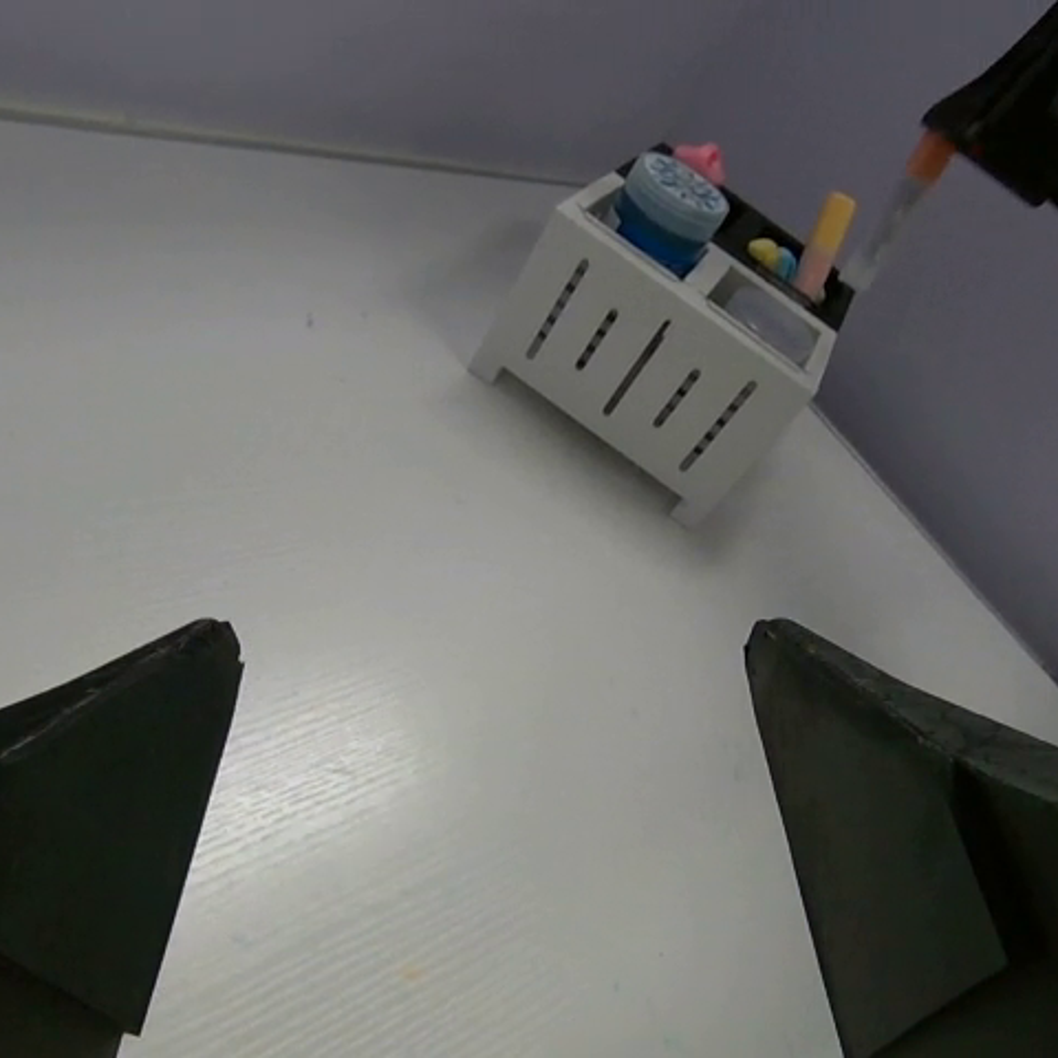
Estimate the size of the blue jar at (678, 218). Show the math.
True span ~ 5.9 cm
Edges: (627, 184), (709, 239)
Apparent span = sqrt((709 - 627)**2 + (239 - 184)**2) = 99 px
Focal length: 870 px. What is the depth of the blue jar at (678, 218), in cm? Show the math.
Depth = focal length * true span / apparent span = 870 * 5.9 / 99 = 51.8 cm
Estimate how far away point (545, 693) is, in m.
0.44
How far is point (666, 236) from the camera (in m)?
0.51
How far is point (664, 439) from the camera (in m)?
0.56
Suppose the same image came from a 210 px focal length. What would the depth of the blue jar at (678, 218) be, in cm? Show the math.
Depth = focal length * true span / apparent span = 210 * 5.9 / 99 = 12.5 cm
